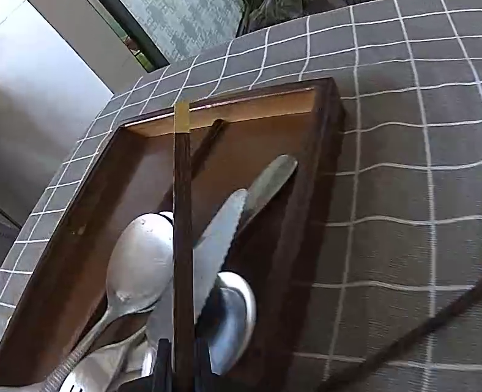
Which is further off, point (x=211, y=75) or the wooden tray seen at (x=73, y=261)?
Answer:
point (x=211, y=75)
please estimate depth for point (x=204, y=160)
(in cm)
Answer:
roughly 23.9 centimeters
Tell me the distance from the camera to point (x=256, y=307). (in cm)
Answer:
roughly 13.1 centimeters
Depth estimate for the dark wooden chopstick seen at (x=183, y=230), please. (in cm)
Answer:
roughly 12.3 centimeters
